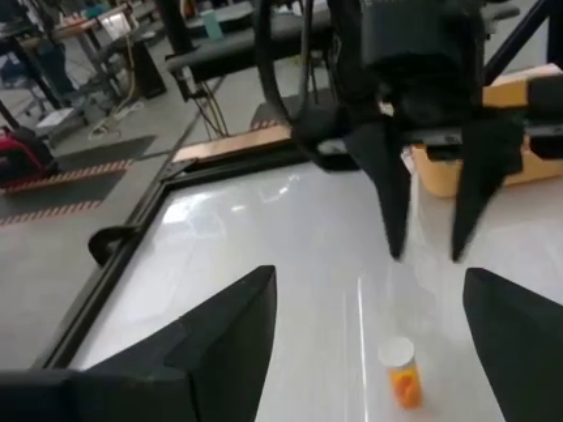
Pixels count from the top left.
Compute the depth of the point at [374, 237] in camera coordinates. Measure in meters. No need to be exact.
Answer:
Approx. 0.51 meters
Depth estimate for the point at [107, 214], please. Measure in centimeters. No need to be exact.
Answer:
Approx. 273 centimeters
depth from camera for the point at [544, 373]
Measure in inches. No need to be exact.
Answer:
Approx. 3 inches
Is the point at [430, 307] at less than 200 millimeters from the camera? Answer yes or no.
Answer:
No
